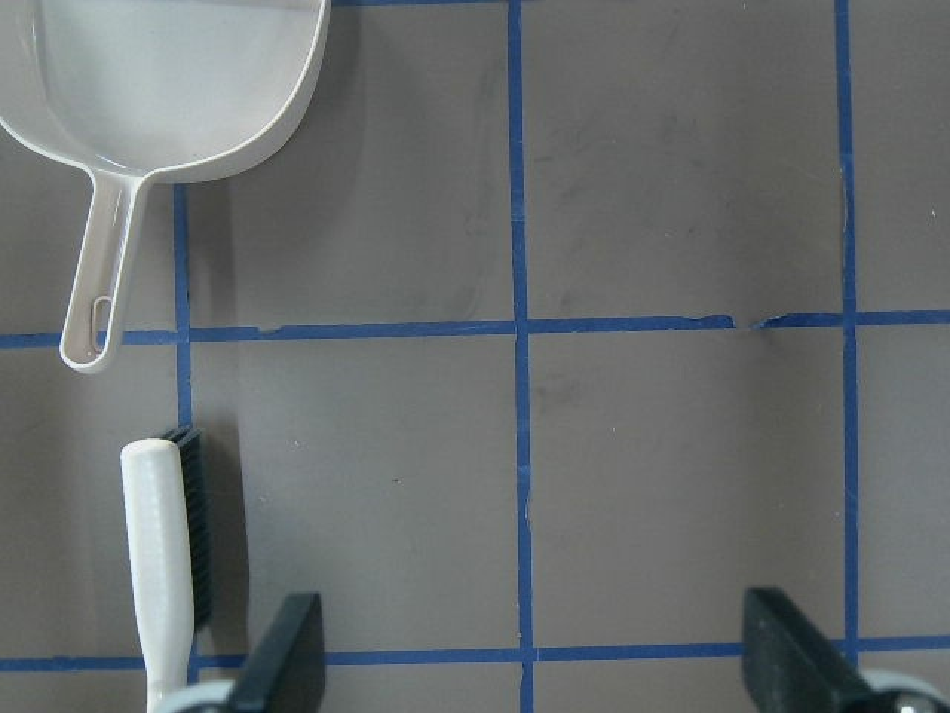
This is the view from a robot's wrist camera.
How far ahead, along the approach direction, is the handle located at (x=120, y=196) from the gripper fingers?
28.5 centimetres
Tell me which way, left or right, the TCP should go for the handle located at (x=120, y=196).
left
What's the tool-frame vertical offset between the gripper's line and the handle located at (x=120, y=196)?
up by 13.3 centimetres
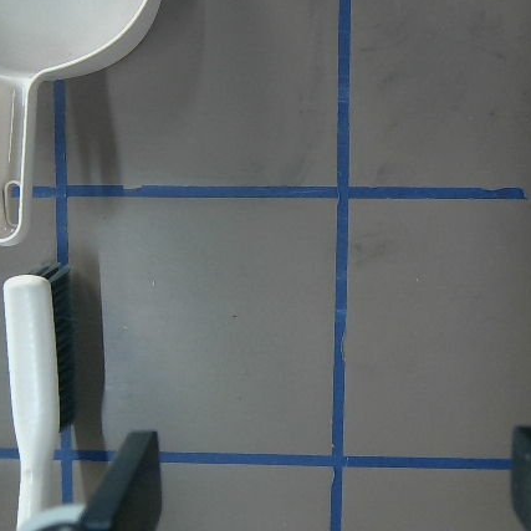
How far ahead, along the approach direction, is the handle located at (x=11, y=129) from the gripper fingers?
28.4 centimetres
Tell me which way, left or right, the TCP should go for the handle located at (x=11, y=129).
left
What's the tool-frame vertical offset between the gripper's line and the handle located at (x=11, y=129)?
up by 11.0 centimetres
